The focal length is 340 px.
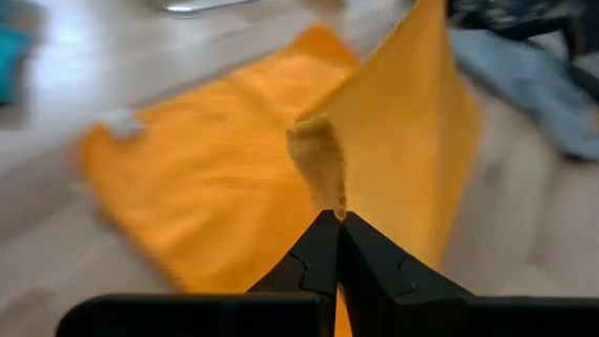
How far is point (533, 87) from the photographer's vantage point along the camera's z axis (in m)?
0.439

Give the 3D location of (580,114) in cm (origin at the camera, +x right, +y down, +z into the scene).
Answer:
(39.3, -7.5, 45.1)

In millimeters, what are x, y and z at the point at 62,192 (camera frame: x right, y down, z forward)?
(-141, 14, 205)

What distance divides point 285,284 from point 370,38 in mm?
446

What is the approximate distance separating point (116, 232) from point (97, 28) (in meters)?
0.208

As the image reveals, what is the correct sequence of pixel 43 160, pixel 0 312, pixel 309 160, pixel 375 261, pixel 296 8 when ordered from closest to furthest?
pixel 375 261, pixel 309 160, pixel 0 312, pixel 43 160, pixel 296 8

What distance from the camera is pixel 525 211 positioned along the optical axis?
310 mm

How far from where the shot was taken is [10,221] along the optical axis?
18.7cm

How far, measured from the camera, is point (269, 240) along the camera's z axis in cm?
22.1

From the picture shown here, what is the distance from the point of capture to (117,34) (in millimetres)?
310

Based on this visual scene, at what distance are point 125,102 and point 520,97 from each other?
46.2cm

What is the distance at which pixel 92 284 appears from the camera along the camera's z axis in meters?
0.178

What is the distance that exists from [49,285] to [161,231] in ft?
0.188

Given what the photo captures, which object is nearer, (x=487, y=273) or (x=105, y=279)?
(x=105, y=279)

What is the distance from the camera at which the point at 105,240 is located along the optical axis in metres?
0.194

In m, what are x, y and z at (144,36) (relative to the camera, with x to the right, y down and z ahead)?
(-0.144, -0.123, 0.319)

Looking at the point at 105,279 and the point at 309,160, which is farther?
the point at 105,279

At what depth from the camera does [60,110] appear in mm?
241

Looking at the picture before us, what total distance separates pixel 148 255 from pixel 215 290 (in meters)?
0.043

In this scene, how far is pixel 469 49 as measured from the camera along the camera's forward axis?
0.482 meters

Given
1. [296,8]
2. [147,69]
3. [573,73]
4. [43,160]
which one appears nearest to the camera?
[43,160]

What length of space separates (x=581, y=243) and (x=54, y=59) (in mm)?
483
